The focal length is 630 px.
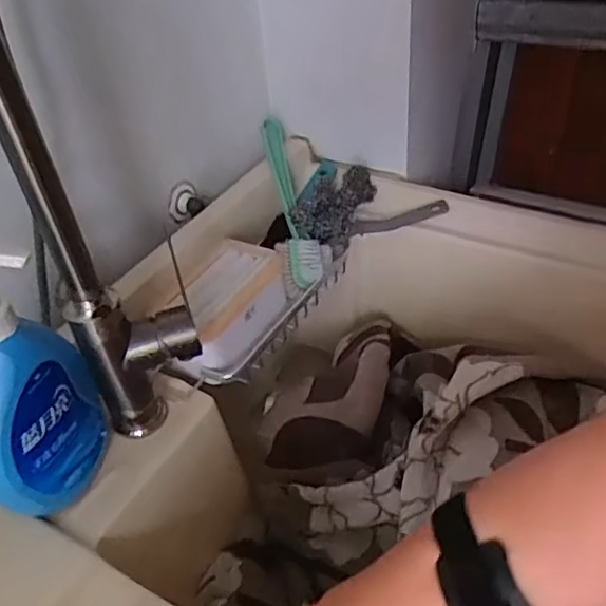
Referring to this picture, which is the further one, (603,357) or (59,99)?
(603,357)

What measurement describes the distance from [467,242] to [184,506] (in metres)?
0.38

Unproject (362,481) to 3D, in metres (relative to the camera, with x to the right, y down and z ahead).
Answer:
(0.053, 0.160, 0.562)

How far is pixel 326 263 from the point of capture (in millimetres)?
658

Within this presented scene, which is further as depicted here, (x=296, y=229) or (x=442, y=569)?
(x=296, y=229)

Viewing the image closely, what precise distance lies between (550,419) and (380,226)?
258 mm

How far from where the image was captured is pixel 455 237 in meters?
0.65

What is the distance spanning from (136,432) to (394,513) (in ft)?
0.80

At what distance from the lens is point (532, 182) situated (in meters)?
1.04

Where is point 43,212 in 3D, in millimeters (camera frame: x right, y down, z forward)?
(-161, -56, 392)

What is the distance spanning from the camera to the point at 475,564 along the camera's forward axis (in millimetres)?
292

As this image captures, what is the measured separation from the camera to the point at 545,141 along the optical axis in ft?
3.02

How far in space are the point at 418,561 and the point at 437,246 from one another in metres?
0.42

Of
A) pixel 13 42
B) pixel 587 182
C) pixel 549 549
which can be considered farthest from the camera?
pixel 587 182

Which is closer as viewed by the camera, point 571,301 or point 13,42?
point 13,42

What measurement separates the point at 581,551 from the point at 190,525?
1.252ft

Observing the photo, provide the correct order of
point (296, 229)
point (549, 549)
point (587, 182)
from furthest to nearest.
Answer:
point (587, 182), point (296, 229), point (549, 549)

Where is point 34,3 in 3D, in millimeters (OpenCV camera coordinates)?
(-195, -218, 458)

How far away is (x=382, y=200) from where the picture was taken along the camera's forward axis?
0.69m

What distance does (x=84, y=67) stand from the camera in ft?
1.70

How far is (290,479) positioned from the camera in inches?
23.15

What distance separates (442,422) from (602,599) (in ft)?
0.93

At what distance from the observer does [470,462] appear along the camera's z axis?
55.1 centimetres
